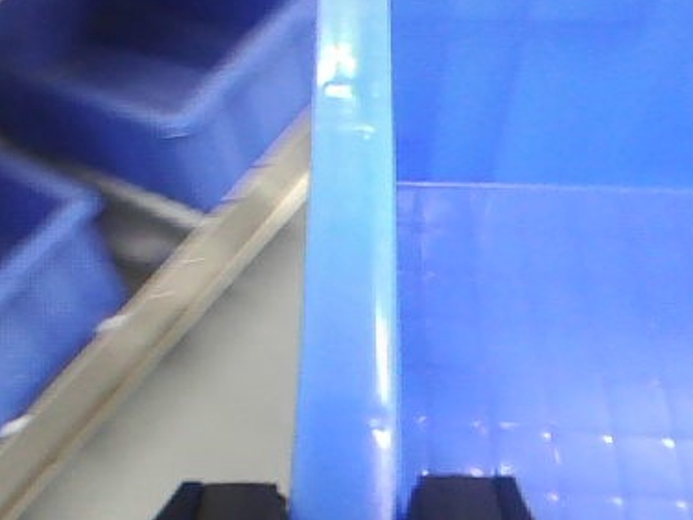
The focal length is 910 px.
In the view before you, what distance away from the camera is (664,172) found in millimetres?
333

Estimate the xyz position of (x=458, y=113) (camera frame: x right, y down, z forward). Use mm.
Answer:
(38, -49, 309)

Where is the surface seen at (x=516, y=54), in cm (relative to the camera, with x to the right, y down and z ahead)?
(5.4, -6.5, 29.3)

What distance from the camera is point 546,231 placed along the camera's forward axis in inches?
13.95

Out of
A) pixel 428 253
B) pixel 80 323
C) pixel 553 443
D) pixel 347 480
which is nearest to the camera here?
pixel 347 480

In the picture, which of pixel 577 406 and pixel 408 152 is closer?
pixel 577 406

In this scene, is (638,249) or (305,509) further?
(638,249)

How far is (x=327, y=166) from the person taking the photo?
0.436 ft

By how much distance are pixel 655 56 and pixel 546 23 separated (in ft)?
0.126

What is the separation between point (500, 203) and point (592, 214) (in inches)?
1.35

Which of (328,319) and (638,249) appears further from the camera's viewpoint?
(638,249)

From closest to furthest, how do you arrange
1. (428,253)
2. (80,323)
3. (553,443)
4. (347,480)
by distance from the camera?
1. (347,480)
2. (553,443)
3. (428,253)
4. (80,323)

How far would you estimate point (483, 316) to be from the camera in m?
0.351

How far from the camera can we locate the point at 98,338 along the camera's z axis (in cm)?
102.9

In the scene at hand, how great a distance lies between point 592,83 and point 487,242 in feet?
0.254

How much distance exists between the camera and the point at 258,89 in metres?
1.056

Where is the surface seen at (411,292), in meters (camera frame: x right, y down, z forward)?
(0.028, 0.014, 0.384)

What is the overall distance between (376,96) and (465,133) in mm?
180

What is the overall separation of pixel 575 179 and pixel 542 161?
18 millimetres

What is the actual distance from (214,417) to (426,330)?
0.866 meters

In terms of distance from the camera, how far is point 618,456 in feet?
0.990

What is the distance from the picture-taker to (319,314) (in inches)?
4.61

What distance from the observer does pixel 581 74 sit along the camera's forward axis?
1.013ft
